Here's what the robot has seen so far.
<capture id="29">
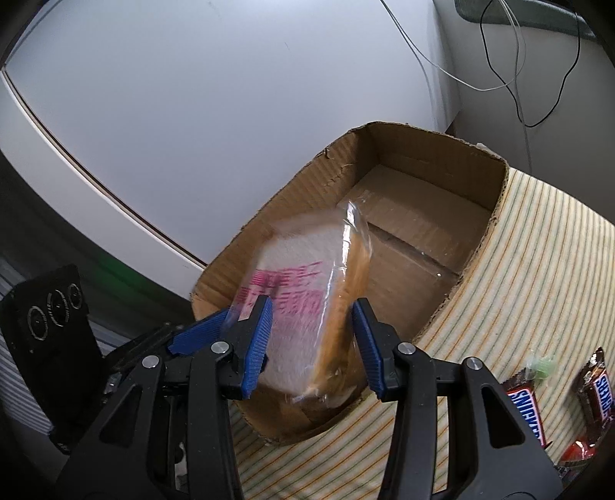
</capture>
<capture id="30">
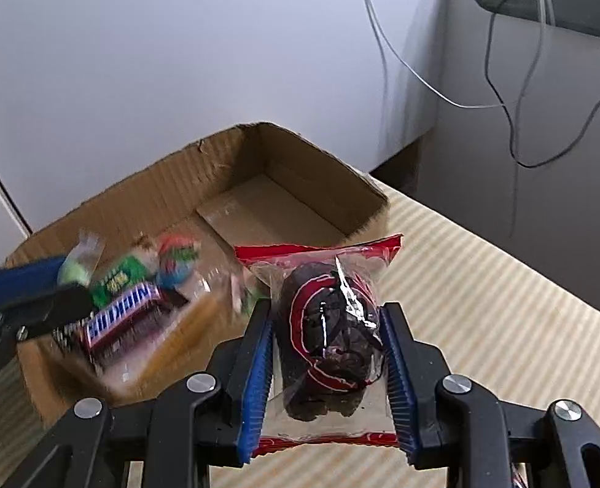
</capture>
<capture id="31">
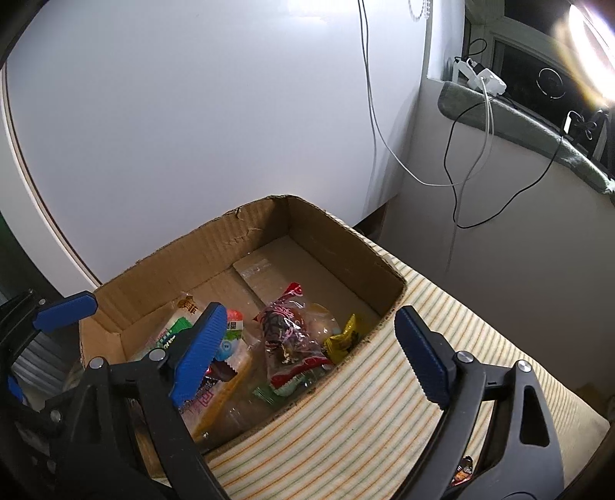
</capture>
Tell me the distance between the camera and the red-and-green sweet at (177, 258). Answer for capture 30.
approx. 223 millimeters

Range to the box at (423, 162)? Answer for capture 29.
approx. 212 millimeters

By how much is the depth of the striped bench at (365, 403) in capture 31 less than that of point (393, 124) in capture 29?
45 millimeters

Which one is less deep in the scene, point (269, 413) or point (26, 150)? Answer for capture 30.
point (269, 413)

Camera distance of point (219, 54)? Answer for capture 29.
approx. 143 millimeters

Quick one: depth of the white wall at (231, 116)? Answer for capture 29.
approx. 180 millimeters

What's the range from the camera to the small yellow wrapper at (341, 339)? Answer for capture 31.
approx. 180 millimeters

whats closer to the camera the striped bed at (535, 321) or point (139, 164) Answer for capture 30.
the striped bed at (535, 321)

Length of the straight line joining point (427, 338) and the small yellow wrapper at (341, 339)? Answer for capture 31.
approx. 110 millimeters

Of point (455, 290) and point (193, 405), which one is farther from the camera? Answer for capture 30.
point (455, 290)

